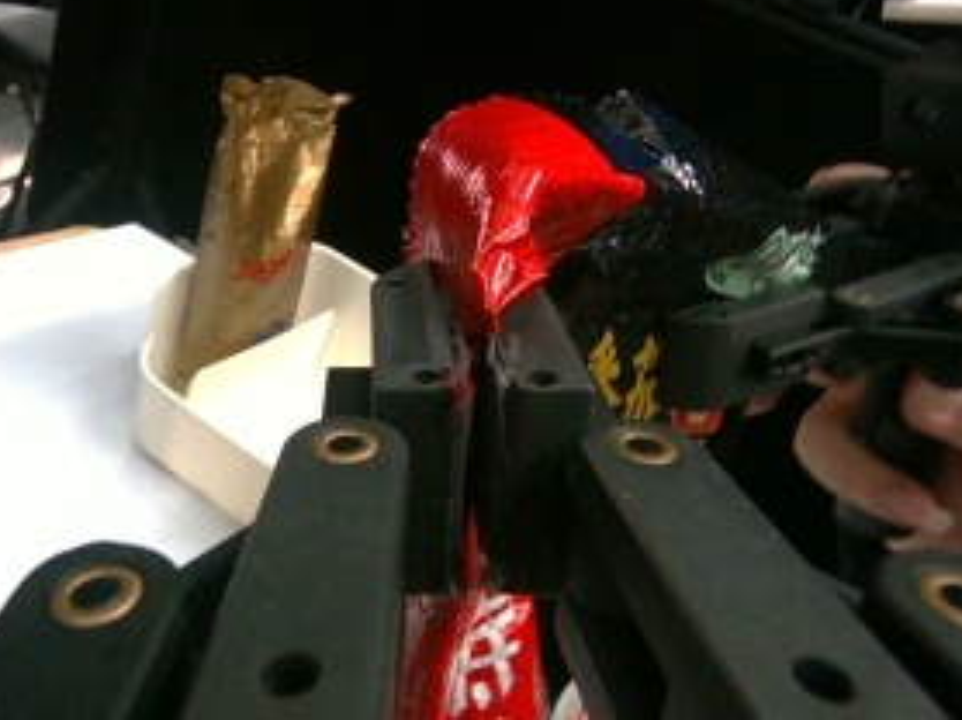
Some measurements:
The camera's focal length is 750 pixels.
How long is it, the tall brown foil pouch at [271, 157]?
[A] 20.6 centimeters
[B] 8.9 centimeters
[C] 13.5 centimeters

C

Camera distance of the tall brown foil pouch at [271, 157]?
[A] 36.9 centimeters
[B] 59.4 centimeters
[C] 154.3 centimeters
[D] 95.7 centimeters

A

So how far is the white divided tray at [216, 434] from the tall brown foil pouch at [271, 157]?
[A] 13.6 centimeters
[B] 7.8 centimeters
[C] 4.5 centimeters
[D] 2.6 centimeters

A

